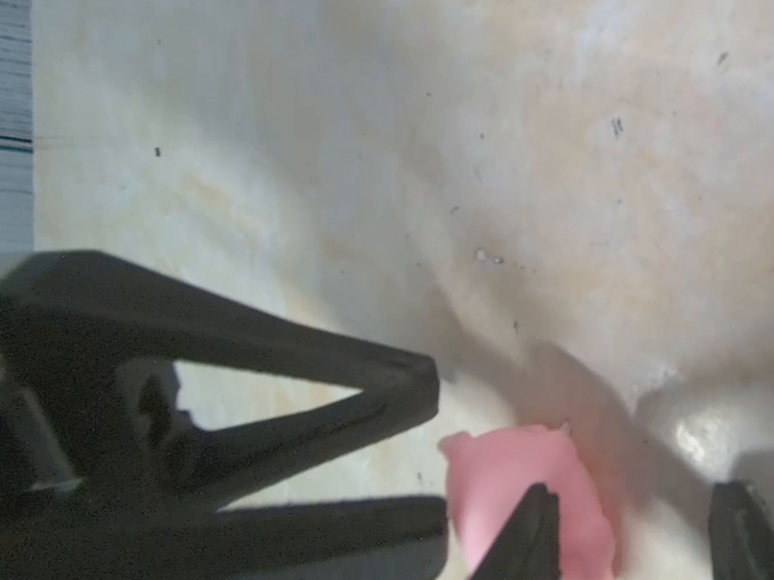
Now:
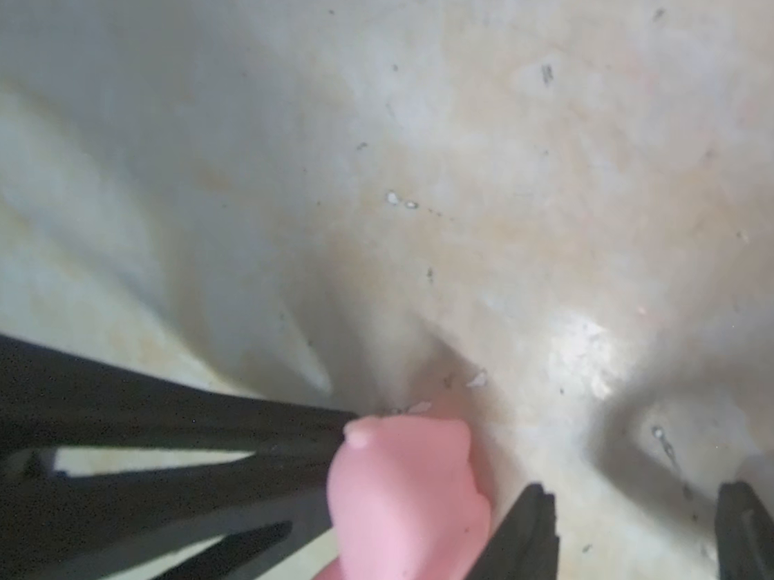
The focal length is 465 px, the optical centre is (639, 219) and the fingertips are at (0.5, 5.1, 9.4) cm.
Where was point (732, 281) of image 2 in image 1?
out of view
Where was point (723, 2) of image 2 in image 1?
out of view
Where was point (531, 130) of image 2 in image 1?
[604, 181]
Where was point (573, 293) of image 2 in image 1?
[652, 339]
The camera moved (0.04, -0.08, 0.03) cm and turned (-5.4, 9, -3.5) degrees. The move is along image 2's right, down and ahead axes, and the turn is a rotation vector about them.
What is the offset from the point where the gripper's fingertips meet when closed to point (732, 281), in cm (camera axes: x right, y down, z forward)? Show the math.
Match in image 1: out of view, so can't triangulate
Estimated depth ≈ 8.9 cm
Right of the camera = (x - centre x) * depth / focal length = (732 - 639) * 8.9 / 465 = 1.8 cm
Down from the camera = (y - centre y) * depth / focal length = (281 - 219) * 8.9 / 465 = 1.2 cm
From the fingertips = (right, down, depth) - fingertips = (1.8, 1.2, 8.9) - (0.5, 5.1, 9.4) = (1.3, -3.9, -0.5) cm
Would the fingertips close on that exact spot? no
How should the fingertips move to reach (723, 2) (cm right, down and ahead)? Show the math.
Match in image 1: out of view, so can't triangulate
Estimated depth ≈ 8.3 cm
Right of the camera ≈ 1.5 cm
Down from the camera ≈ -3.6 cm
From the fingertips = (right, down, depth) - fingertips = (1.5, -3.6, 8.3) - (0.5, 5.1, 9.4) = (1.0, -8.7, -1.1) cm
Would the fingertips close on that exact spot? no
